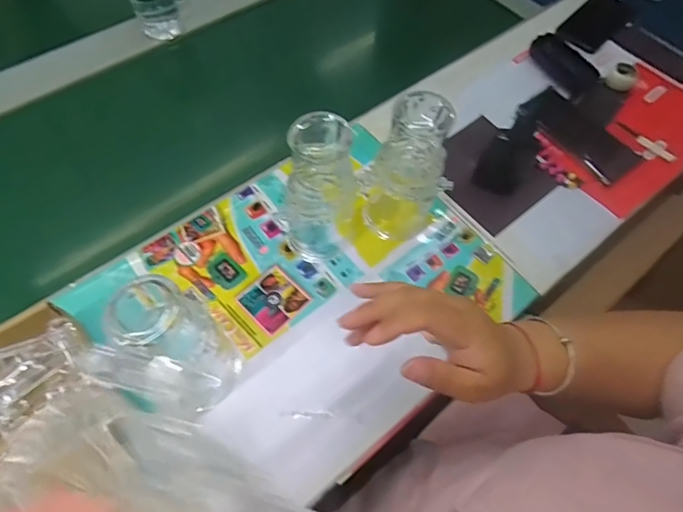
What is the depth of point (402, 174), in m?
0.415
